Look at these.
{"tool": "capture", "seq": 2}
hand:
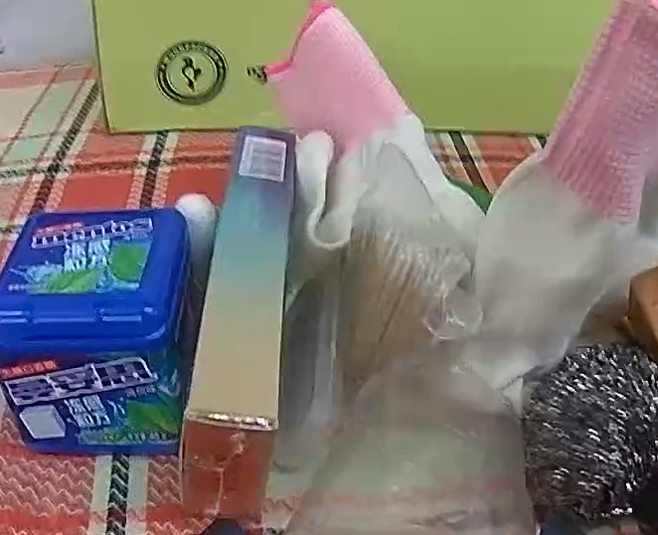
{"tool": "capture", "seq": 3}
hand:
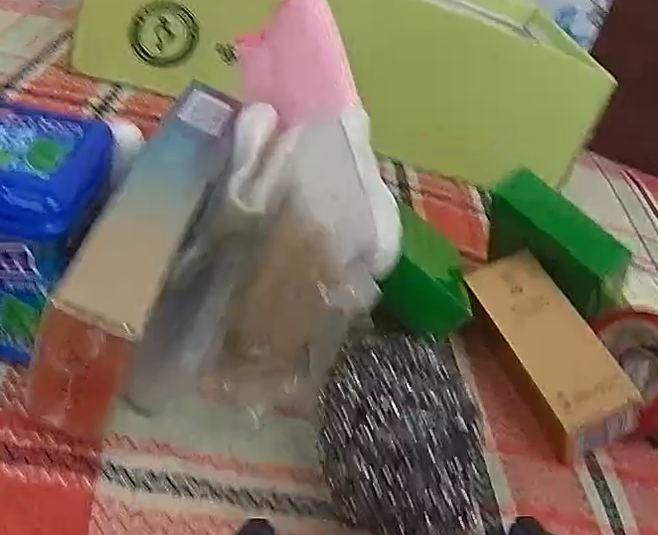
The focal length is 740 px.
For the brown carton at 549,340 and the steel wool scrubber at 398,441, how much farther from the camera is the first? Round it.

~0.08 m

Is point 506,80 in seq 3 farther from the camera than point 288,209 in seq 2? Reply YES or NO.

YES

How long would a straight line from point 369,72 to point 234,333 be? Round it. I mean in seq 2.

~0.11 m

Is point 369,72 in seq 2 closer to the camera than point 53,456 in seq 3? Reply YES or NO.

NO

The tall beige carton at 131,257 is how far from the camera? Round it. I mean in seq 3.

~0.17 m

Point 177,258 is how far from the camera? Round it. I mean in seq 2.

~0.20 m

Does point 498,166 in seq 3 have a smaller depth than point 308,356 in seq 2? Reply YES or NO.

NO

